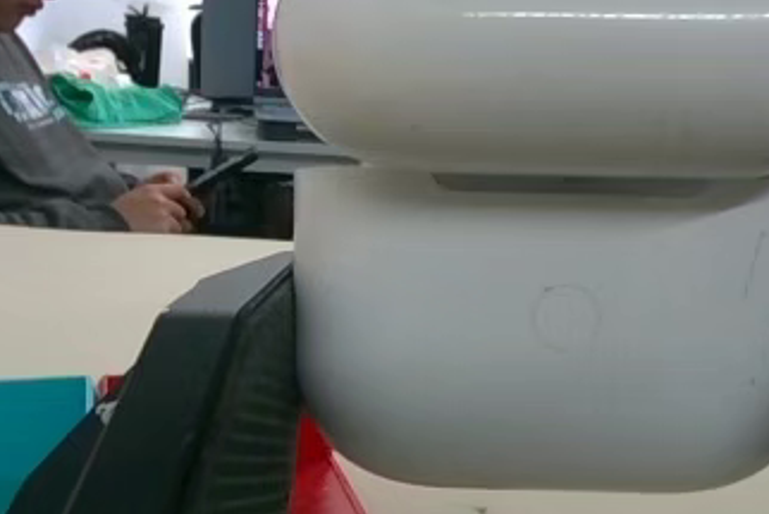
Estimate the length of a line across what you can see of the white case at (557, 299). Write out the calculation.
Physical size ≈ 2.8 cm
Opposite edges: (553, 488), (561, 187)
Apparent size = √((561 - 553)² + (488 - 187)²) = 301 px
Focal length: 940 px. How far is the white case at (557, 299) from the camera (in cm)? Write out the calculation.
Distance from the camera = focal length · physical size / apparent size = 940 · 2.8 / 301 = 8.7 cm
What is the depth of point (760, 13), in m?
0.07
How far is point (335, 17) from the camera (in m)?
0.08
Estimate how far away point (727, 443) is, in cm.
8.3
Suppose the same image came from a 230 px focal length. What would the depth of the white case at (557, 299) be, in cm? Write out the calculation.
Distance from the camera = focal length · physical size / apparent size = 230 · 2.8 / 301 = 2.1 cm
